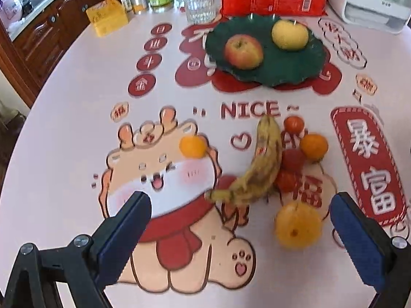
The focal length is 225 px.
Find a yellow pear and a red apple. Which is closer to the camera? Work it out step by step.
Yellow pear: pixel (290, 34), depth ≈ 38.4 cm
Red apple: pixel (244, 51), depth ≈ 34.6 cm
Depths: 34.6 < 38.4
Answer: red apple
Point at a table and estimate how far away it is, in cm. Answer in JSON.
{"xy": [75, 111], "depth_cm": 34.7}
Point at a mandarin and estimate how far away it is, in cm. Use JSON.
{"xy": [314, 145], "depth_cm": 27.8}
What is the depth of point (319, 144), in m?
0.278
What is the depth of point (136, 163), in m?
0.293
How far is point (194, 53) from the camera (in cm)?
42.9
